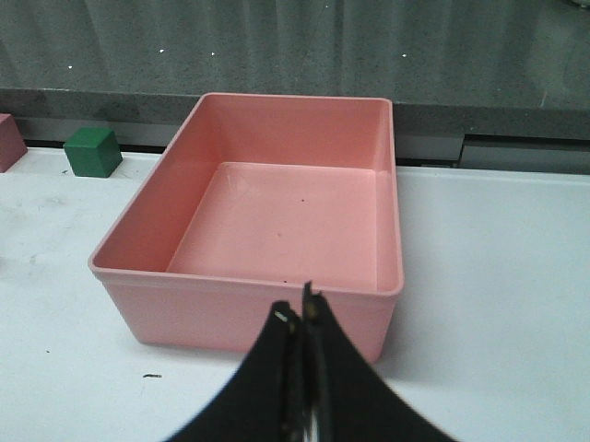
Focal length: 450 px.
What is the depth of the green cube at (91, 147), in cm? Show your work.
True size ≈ 7.4 cm
Edge pixels: (84, 127), (101, 176)
Apparent size = √((101 - 84)² + (176 - 127)²) = 52 px
Depth = focal length × true size / apparent size = 450 × 7.4 / 52 = 64.0 cm
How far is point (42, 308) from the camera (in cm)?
45.2
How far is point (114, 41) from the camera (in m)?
0.754
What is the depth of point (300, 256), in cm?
49.1
